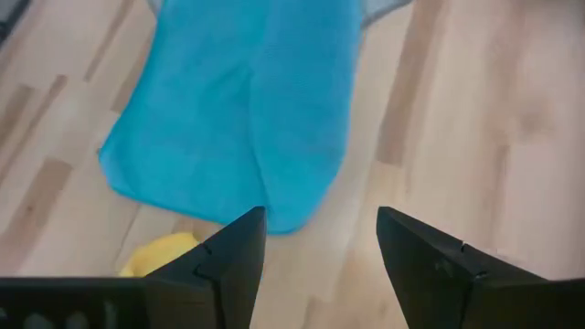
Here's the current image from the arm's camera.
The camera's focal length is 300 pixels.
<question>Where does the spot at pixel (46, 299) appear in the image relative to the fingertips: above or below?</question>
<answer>Below.</answer>
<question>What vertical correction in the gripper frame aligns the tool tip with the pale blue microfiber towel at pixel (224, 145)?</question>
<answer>Down by 1.4 in.</answer>
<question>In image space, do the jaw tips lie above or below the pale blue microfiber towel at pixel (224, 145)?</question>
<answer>Below.</answer>
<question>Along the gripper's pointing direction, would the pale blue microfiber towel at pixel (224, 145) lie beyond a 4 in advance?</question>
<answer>Yes.</answer>
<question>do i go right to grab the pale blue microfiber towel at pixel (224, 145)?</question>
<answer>No.</answer>
